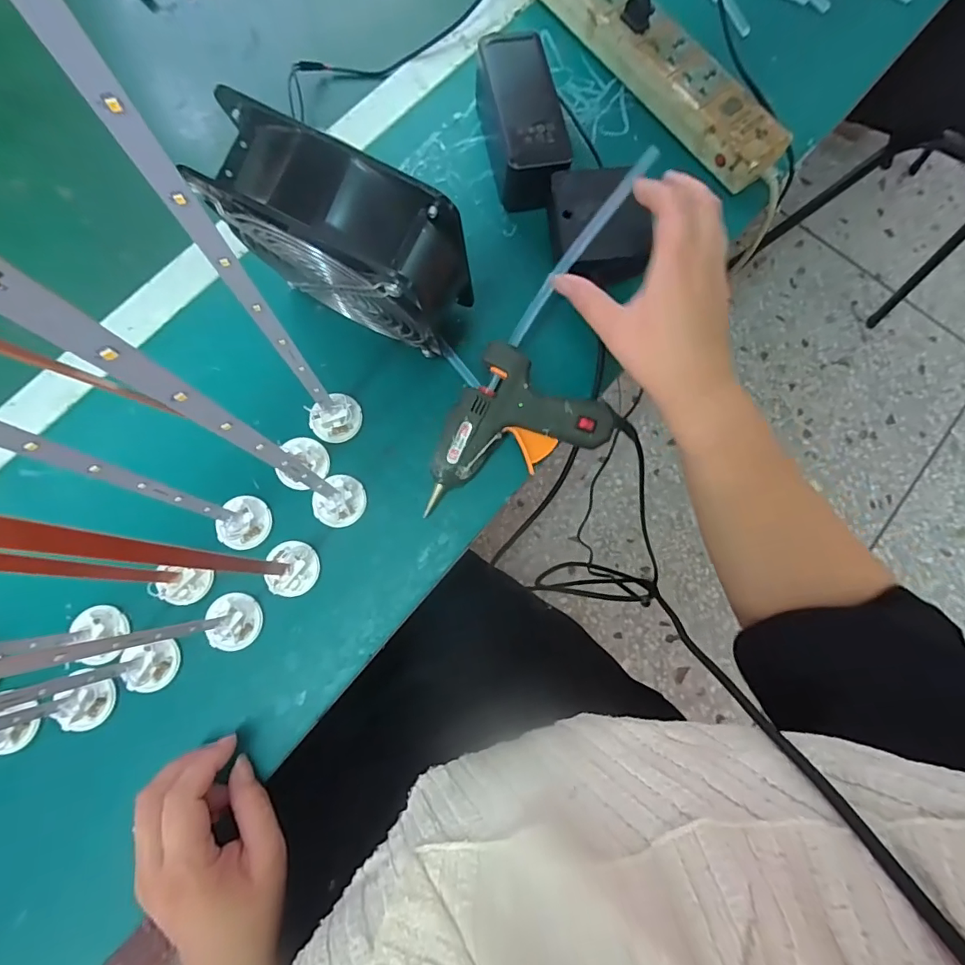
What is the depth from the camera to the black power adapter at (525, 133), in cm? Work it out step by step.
Opposite edges: (500, 34), (544, 208)
Physical size across the line of sight ~ 15.0 cm
Apparent size = sqrt((544 - 500)**2 + (208 - 34)**2) = 179 px
Focal length ~ 490 px
Depth = focal length * physical size / apparent size = 490 * 15.0 / 179 = 41.1 cm
